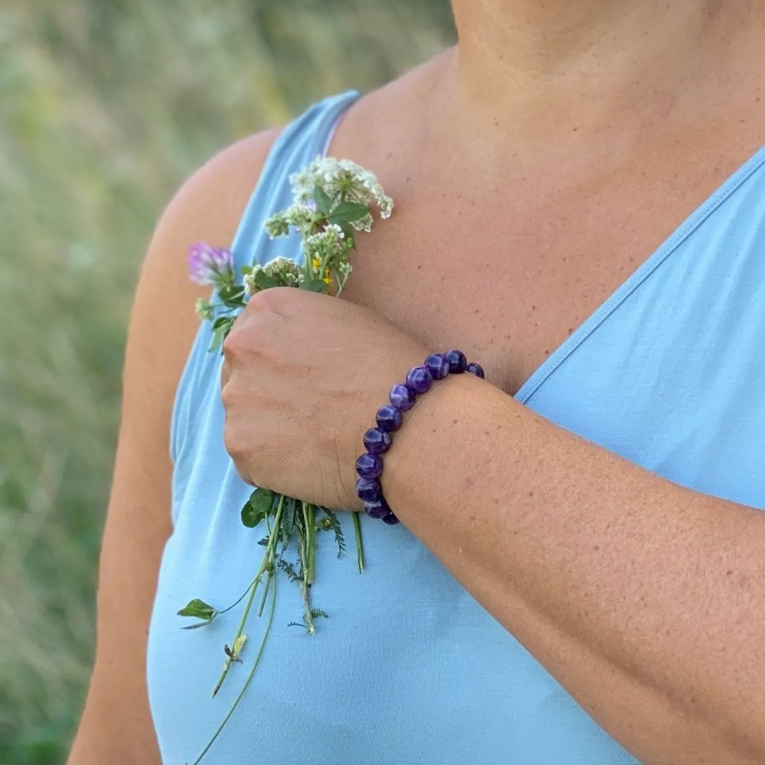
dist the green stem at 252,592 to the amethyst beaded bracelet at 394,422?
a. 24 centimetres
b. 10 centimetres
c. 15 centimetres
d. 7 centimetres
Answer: b.
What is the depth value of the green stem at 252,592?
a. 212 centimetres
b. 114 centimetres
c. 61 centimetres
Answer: c.
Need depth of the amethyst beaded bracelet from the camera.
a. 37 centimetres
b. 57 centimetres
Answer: b.
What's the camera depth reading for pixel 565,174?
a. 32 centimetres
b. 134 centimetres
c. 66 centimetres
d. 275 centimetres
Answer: c.
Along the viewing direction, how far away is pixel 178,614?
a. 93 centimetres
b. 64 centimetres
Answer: b.
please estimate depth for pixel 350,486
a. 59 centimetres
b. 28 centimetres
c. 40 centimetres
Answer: a.
